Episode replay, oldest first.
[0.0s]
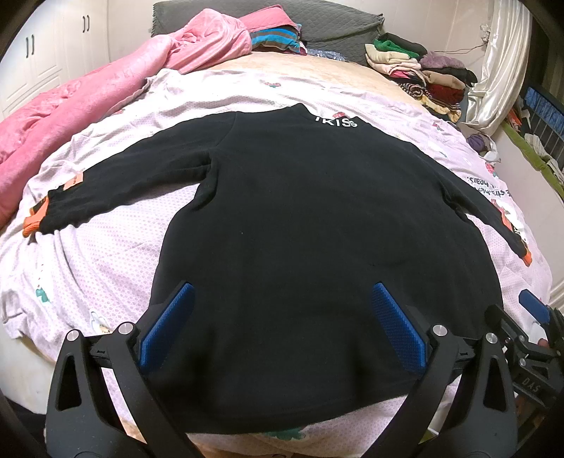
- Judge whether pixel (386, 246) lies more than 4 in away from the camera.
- yes
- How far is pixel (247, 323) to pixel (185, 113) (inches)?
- 15 in
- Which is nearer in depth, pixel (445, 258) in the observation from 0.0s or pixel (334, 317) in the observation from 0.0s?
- pixel (334, 317) in the observation from 0.0s
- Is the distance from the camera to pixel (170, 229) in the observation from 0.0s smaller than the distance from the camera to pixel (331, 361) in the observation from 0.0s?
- no
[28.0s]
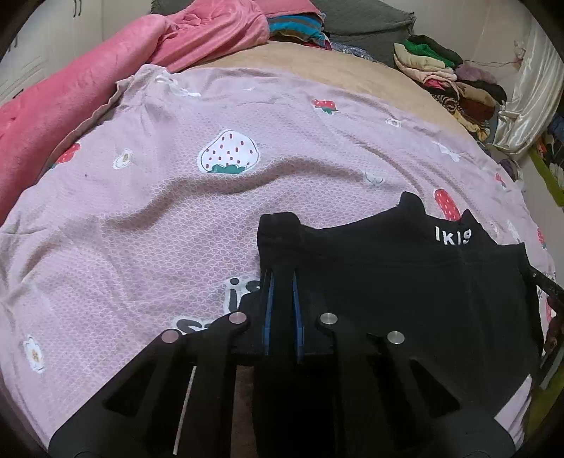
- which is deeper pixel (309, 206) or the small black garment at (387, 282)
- pixel (309, 206)
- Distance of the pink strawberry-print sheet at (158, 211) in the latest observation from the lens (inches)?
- 6 in
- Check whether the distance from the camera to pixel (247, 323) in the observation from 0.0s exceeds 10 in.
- no
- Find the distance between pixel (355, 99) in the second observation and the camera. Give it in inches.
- 15 in
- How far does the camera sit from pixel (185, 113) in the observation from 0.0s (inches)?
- 13 in
